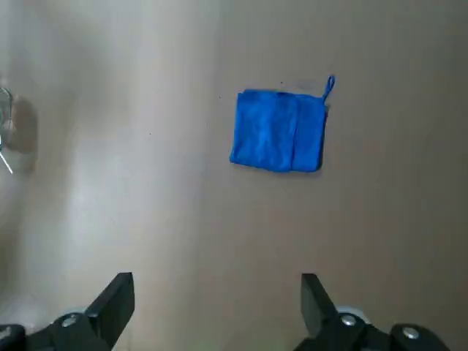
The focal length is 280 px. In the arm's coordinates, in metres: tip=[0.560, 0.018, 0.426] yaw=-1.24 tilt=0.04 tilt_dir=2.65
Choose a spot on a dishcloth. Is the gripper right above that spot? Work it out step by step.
Dishcloth: at (279, 131)
Where the gripper would land: (237, 173)
Error right in the picture ≈ 0.084 m
Error up in the picture ≈ 0.083 m
Picture right, in the arm's axes = (cos(yaw), sin(yaw)) = (cos(-1.24), sin(-1.24)) = (0.325, -0.946)
Picture up, in the arm's axes = (-sin(yaw), cos(yaw)) = (0.946, 0.325)
Move = error right * picture right + error up * picture up = 0.084 * (0.325, -0.946) + 0.083 * (0.946, 0.325) = (0.106, -0.052) m
Goal = tip + move = (0.560, 0.018) + (0.106, -0.052) = (0.666, -0.034) m
Distance to move = sqrt(0.106^2 + (-0.052)^2) = 0.118 m
Lined up (within 0.02 m)? 0.118 >= 0.02, so no
